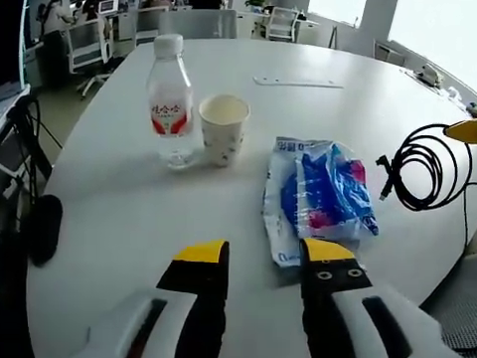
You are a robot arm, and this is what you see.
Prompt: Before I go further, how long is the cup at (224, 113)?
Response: 98 mm.

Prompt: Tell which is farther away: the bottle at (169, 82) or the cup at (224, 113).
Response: The cup.

